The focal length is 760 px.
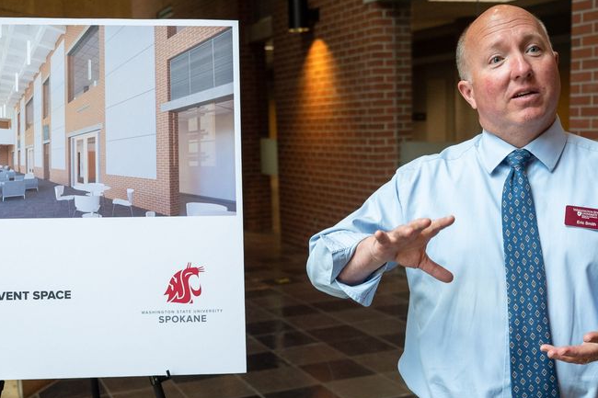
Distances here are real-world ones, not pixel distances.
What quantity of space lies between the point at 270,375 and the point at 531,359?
337 centimetres

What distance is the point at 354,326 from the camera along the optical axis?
5812 millimetres

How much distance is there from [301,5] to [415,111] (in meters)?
2.01

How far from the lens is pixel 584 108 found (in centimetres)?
519

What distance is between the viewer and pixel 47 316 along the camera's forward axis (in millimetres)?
1986

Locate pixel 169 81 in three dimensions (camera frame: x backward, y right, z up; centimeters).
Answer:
(-207, -35, 32)

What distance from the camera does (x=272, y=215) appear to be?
1136cm

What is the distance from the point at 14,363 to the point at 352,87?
648 centimetres

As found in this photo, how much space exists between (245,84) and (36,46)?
8.94 metres

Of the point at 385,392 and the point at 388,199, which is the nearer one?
the point at 388,199

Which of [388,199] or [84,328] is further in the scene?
[84,328]

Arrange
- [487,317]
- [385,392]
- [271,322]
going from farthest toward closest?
1. [271,322]
2. [385,392]
3. [487,317]

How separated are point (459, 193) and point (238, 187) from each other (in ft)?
2.09

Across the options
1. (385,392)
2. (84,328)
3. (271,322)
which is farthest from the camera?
(271,322)

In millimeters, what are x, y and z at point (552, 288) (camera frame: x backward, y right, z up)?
(-1520, 496, -177)

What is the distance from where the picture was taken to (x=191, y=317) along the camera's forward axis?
201 centimetres

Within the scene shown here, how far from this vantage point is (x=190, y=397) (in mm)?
4330

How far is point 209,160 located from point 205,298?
370 mm

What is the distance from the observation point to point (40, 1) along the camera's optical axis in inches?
189

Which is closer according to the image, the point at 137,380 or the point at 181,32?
the point at 181,32

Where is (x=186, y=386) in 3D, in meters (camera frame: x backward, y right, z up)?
(-4.54, -0.69, -1.14)

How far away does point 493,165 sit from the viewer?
62.7 inches

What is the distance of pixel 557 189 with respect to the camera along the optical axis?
1560 millimetres
